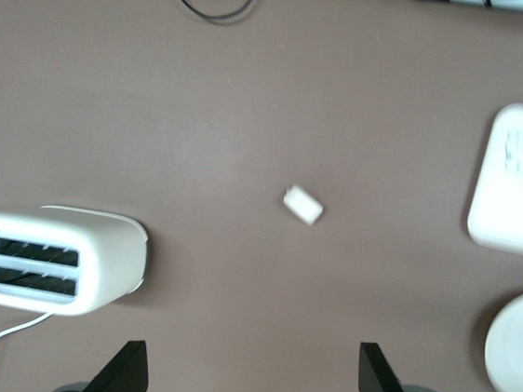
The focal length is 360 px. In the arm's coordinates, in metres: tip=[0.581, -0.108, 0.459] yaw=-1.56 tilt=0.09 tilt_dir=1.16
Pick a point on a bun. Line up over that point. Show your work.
Bun: at (303, 204)
Going straight down, the gripper lands at: (291, 249)
Offset right in the image: about 0.022 m
Offset up in the image: about 0.077 m
Image right, in the arm's axes = (cos(yaw), sin(yaw)) = (cos(-1.56), sin(-1.56)) = (0.011, -1.000)
Image up, in the arm's axes = (-sin(yaw), cos(yaw)) = (1.000, 0.011)
Move = offset right * image right + offset up * image up = 0.022 * (0.011, -1.000) + 0.077 * (1.000, 0.011) = (0.077, -0.021) m
New position = tip + move = (0.581, -0.108) + (0.077, -0.021) = (0.658, -0.129) m
Length of the move = sqrt(0.077^2 + (-0.021)^2) = 0.080 m
Lined up before moving (within 0.02 m)? 0.080 >= 0.02, so no
